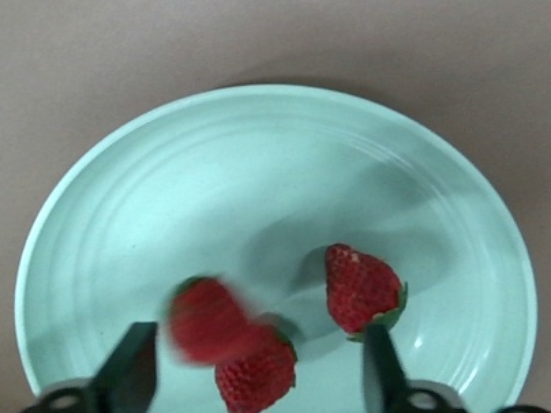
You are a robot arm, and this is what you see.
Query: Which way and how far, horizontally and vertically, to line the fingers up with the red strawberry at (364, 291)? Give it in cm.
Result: 3.7 cm to the right / 0.6 cm up.
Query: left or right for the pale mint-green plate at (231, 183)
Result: Left.
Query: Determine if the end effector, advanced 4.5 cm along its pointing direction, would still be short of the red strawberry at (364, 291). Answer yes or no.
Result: No.
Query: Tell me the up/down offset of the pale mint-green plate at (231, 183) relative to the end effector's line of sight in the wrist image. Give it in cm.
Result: 4.5 cm up.
